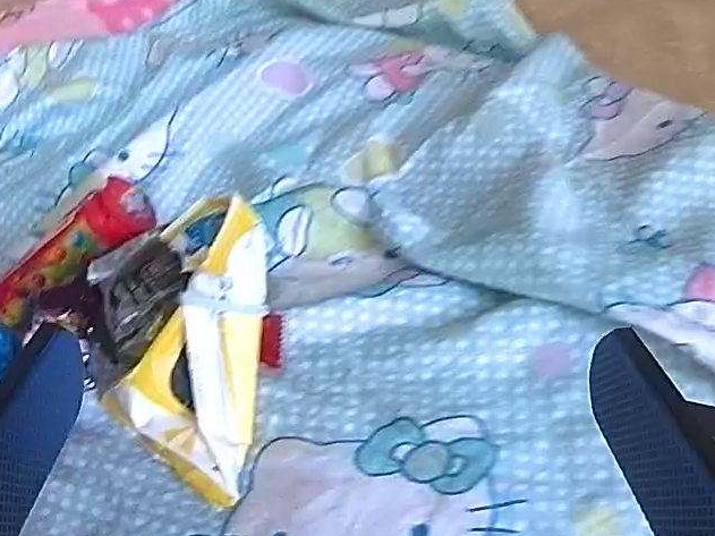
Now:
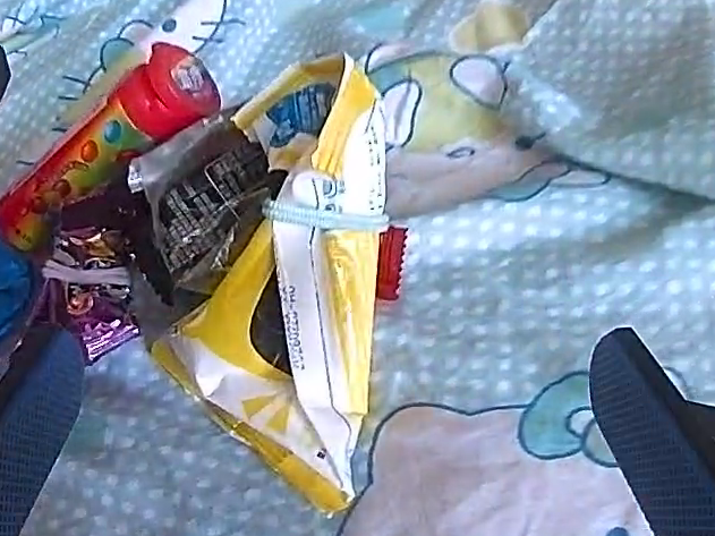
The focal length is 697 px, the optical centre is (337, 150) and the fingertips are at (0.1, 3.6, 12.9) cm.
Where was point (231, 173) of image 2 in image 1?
[162, 273]
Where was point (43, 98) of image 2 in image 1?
[22, 208]
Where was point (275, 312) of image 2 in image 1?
[186, 370]
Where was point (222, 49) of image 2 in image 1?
[165, 176]
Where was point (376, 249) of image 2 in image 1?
[259, 329]
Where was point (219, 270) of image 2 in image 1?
[148, 340]
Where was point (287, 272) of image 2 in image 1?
[193, 342]
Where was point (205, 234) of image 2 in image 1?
[141, 315]
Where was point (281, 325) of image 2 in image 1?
[189, 380]
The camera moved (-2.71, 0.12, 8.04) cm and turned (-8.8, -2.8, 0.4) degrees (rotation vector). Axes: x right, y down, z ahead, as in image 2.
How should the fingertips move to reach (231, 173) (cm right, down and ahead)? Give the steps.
Same point in image 1: (162, 273)
Lens distortion: too large to triangulate
Depth ≈ 19.8 cm
Right of the camera = (x − centre x) × depth / focal length = (231 − 337) × 19.8 / 697 = -3.0 cm
Down from the camera = (y − centre y) × depth / focal length = (173 − 150) × 19.8 / 697 = 0.7 cm
From the fingertips = (right, down, depth) − fingertips = (-3.0, 0.7, 19.8) − (0.1, 3.6, 12.9) = (-3.1, -2.9, 6.9) cm
Is that point where the fingertips would close? no
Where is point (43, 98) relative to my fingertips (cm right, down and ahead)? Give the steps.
Same point in image 1: (22, 208)
Lens distortion: too large to triangulate
Depth ≈ 31.1 cm
Right of the camera ≈ -14.0 cm
Down from the camera ≈ -2.5 cm
From the fingertips = (right, down, depth) − fingertips = (-14.0, -2.5, 31.1) − (0.1, 3.6, 12.9) = (-14.1, -6.1, 18.2) cm
Is that point where the fingertips would close? no
